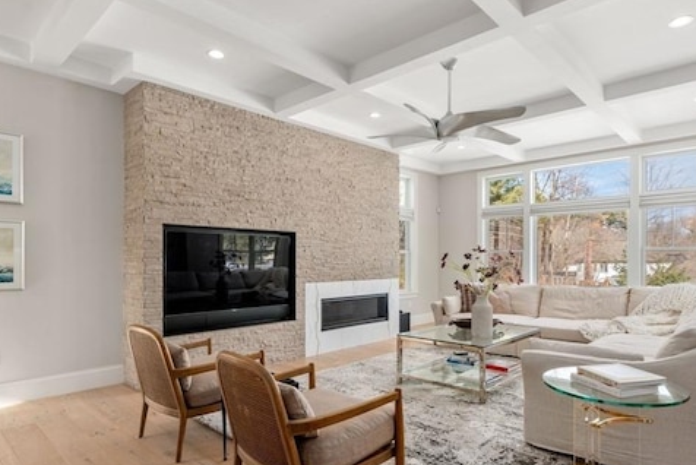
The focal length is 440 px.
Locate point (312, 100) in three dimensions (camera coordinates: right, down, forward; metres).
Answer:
(-0.35, -1.37, 4.71)

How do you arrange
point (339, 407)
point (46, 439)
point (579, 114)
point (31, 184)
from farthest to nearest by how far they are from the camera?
point (579, 114), point (31, 184), point (46, 439), point (339, 407)

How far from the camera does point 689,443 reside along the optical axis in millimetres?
1989

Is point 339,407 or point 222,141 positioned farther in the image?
point 222,141

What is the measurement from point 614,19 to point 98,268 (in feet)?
16.6

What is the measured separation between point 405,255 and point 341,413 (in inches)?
246

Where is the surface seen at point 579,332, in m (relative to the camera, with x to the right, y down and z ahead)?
(2.58, 1.11, 4.56)

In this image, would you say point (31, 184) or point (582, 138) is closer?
point (31, 184)

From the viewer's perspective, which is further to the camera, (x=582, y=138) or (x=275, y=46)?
(x=582, y=138)

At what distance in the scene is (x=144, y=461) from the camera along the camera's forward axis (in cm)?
273

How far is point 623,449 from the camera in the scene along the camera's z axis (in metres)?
2.19

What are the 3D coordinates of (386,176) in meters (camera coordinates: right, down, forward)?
(0.63, -0.87, 6.90)

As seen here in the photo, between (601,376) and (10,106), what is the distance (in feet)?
16.2

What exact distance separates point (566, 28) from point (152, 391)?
4.11m

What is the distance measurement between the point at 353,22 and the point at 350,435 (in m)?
2.97

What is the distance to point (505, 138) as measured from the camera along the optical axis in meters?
4.08

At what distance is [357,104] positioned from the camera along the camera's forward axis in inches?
207

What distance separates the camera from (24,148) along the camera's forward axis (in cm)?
416

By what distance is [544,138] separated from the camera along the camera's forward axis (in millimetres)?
6404

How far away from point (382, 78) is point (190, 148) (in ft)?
6.79

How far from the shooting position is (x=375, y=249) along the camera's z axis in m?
6.64

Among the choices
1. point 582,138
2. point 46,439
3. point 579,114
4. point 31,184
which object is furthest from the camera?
point 582,138

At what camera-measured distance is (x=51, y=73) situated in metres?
4.32
